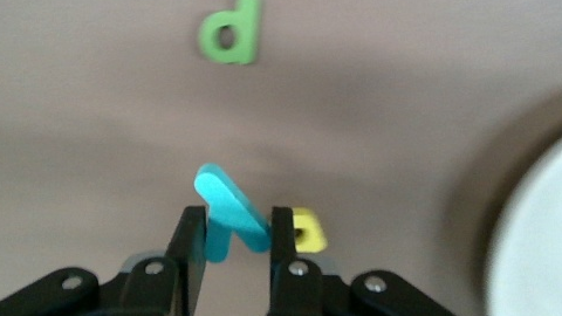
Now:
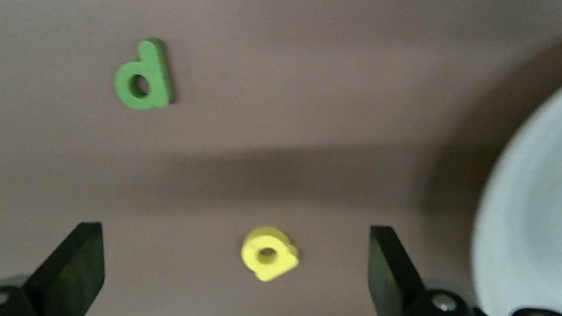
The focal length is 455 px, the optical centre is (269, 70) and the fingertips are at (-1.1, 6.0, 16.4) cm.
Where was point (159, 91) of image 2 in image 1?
[243, 48]
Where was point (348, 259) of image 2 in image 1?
[367, 259]
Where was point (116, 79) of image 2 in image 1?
[203, 25]
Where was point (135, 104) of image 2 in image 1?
[213, 56]
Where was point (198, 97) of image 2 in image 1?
[277, 64]
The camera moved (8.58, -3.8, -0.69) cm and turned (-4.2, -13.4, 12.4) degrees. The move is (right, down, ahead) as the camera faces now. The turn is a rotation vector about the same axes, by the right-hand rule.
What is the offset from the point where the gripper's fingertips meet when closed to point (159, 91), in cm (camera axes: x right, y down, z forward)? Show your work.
In image 1: (243, 48)
Lens distortion: small
Corrected for the turn = (243, 48) rotated by (4.2, 13.4, -12.4) degrees = (342, 9)
Parallax in x = 342 - 159 = 183 px
Pixels from centre = 342 - 269 = 73 px
Depth = (focal length * move right - pixels from centre * move ahead) / parallax = (455 * 8.58 - 73 * (-0.69)) / 183 = (3903.9 - (-50.37)) / 183 = 3954.27 / 183 = 21.6 cm
Right of the camera = (x - centre x) * depth / focal length = (159 - 269) * 21.6 / 455 = -5.2 cm
Down from the camera = (y - centre y) * depth / focal length = (91 - 70) * 21.6 / 455 = 1.0 cm
Offset = (right, down, depth) - fingertips = (-5.2, 1.0, 21.6) - (-1.1, 6.0, 16.4) = (-4.1, -5.0, 5.2) cm
Between the fingers? no
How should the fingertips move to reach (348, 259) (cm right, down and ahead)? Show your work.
In image 1: (367, 259)
Lens distortion: small
Corrected for the turn = (367, 259) rotated by (4.2, 13.4, -12.4) degrees = (520, 198)
Parallax in x = 520 - 348 = 172 px
Pixels from centre = 520 - 269 = 251 px
Depth = (focal length * move right - pixels from centre * move ahead) / parallax = (455 * 8.58 - 251 * (-0.69)) / 172 = (3903.9 - (-173.19)) / 172 = 4077.09 / 172 = 23.7 cm
Right of the camera = (x - centre x) * depth / focal length = (348 - 269) * 23.7 / 455 = 4.1 cm
Down from the camera = (y - centre y) * depth / focal length = (259 - 70) * 23.7 / 455 = 9.8 cm
Offset = (right, down, depth) - fingertips = (4.1, 9.8, 23.7) - (-1.1, 6.0, 16.4) = (5.2, 3.8, 7.3) cm
Between the fingers? no
